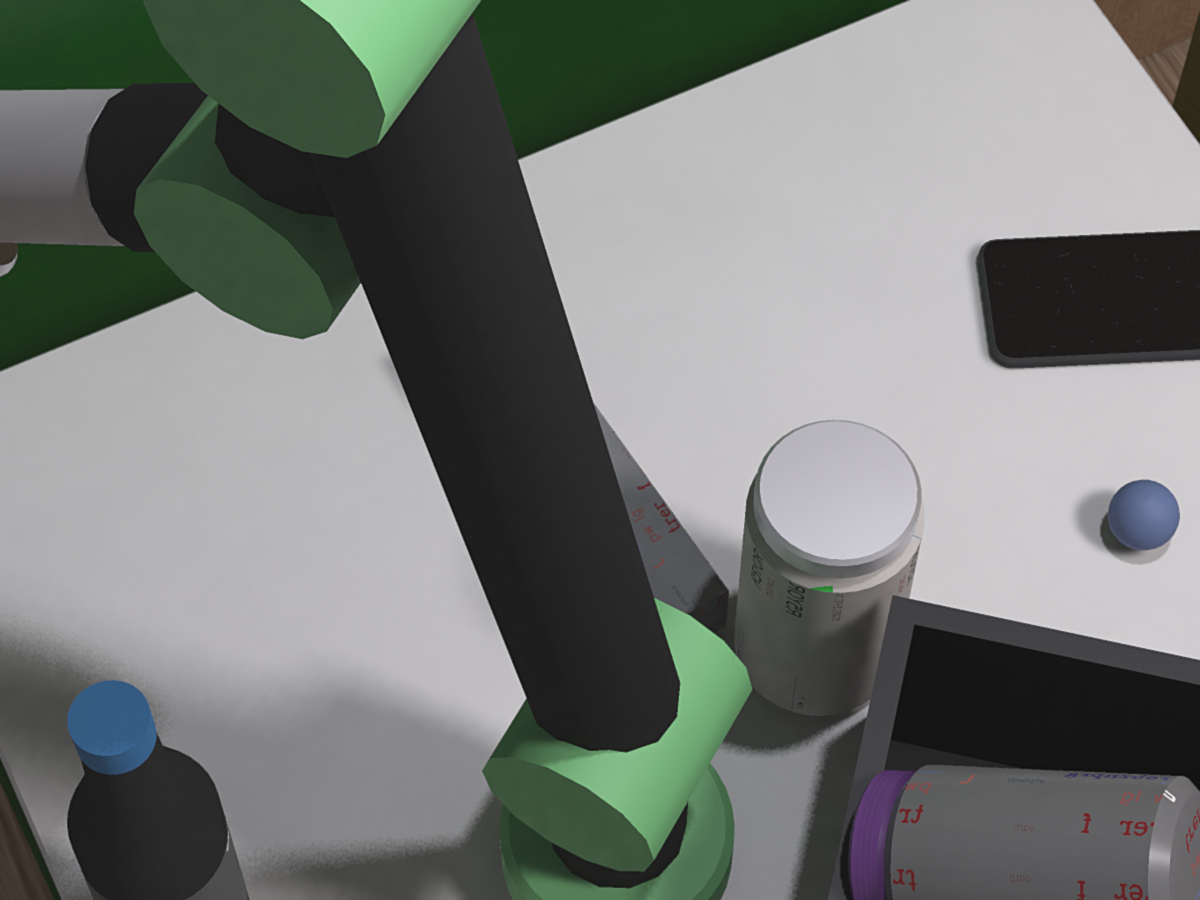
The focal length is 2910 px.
The spot at x=257, y=233 from the jar seen at x=825, y=563, distance?
Answer: About 0.34 m, straight-line.
Let me check the distance from the spot at x=526, y=548 to the bottle seen at x=144, y=808.
Answer: Straight line: 0.20 m.
Next, the distance between the spot at x=1083, y=815 and the ball seen at x=1143, y=515.
Answer: My estimate is 0.26 m.
